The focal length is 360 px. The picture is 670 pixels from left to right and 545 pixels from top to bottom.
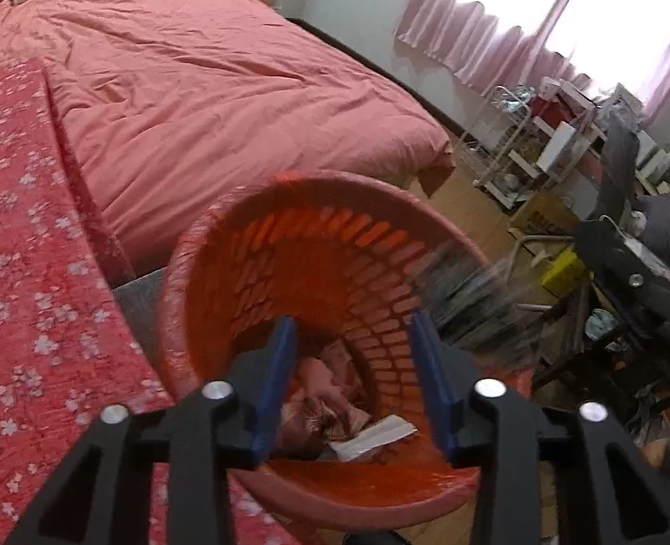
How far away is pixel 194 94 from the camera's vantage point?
71.4 cm

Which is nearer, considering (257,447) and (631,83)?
(257,447)

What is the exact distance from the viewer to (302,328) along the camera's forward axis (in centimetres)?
44.8

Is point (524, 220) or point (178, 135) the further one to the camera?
point (524, 220)

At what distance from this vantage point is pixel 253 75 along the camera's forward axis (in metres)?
0.862

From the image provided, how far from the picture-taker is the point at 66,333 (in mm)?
141

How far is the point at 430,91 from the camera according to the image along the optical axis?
2.182m

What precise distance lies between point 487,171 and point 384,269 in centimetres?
172.1

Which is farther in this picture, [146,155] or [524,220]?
[524,220]

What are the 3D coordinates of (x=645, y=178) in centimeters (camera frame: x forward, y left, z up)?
(124.9, -158.5, 43.7)

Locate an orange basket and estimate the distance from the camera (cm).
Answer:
(264,265), 33.9 cm

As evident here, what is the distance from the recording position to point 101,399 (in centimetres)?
13.3

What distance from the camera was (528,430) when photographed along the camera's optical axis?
0.062 metres

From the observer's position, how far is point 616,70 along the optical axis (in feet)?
4.089

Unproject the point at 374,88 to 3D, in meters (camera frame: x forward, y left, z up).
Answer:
(1.022, -0.121, 0.587)

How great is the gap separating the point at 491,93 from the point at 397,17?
0.926 metres

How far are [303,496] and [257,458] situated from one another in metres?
0.111

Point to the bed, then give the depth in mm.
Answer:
(219, 92), 756 mm

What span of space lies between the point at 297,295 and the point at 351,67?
102.2 centimetres
